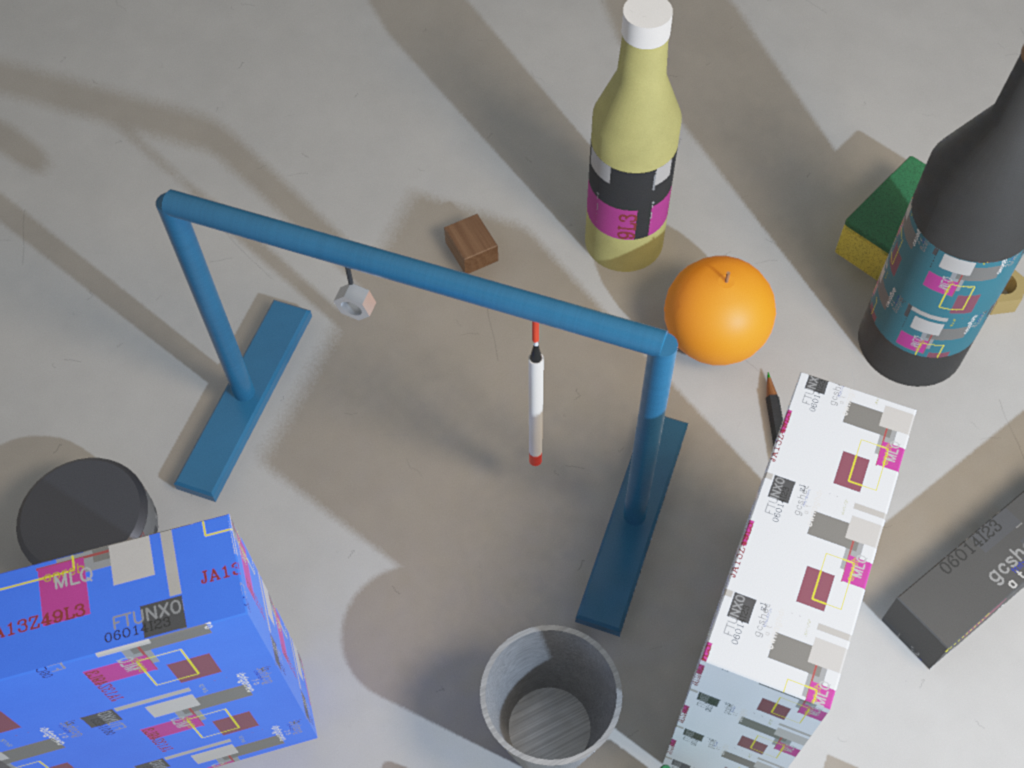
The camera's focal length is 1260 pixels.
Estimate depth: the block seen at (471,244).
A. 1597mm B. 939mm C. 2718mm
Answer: B
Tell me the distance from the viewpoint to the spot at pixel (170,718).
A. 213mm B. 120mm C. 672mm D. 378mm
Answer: C
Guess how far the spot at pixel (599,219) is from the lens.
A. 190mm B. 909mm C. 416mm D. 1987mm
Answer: B
